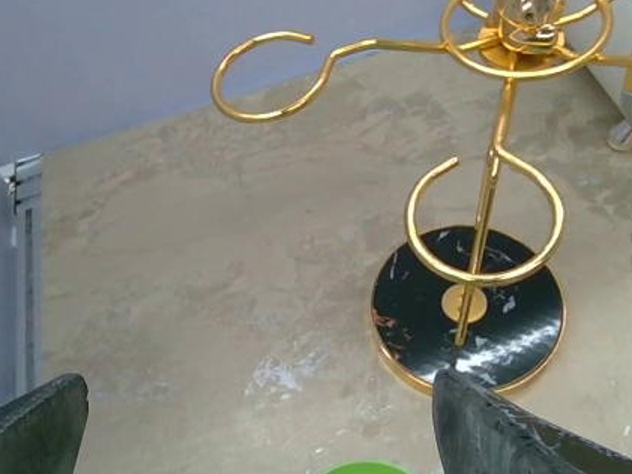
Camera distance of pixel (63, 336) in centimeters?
54.0 centimeters
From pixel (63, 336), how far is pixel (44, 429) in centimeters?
46.6 centimeters
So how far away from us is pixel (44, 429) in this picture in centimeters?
11.5 centimeters
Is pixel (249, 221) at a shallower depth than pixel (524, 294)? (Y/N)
N
